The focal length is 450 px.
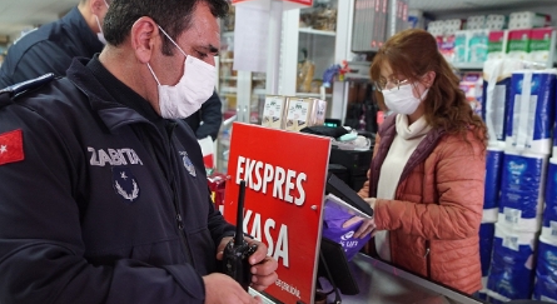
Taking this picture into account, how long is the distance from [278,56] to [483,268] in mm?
2265

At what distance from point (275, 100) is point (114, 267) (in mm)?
1261

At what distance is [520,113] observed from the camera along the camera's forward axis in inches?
120

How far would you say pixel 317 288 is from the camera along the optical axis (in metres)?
1.42

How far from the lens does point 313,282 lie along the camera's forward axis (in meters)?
1.24

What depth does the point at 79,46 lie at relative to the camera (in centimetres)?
220

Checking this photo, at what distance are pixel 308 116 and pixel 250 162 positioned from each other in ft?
1.36

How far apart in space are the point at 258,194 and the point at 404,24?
131 inches

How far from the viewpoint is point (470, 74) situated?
697cm

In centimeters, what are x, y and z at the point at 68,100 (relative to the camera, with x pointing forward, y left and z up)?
(91, 41, 10)

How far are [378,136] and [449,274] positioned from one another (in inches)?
27.0

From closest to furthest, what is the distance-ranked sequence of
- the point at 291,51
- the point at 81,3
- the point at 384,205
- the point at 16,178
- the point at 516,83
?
the point at 16,178 < the point at 384,205 < the point at 81,3 < the point at 516,83 < the point at 291,51

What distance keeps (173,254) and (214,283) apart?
121mm

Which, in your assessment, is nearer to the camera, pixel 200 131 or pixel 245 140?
pixel 245 140

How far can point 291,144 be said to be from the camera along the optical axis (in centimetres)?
130

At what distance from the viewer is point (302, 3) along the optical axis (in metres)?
2.94

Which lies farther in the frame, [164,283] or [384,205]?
[384,205]

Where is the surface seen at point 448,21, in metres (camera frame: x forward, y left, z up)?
(9.07, -3.51, 2.69)

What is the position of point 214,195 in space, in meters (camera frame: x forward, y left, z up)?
(1.93, 0.27, -0.19)

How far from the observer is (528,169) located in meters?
3.01

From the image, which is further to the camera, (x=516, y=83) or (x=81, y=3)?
(x=516, y=83)

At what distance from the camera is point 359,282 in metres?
1.58

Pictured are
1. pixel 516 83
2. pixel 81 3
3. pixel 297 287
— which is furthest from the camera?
pixel 516 83
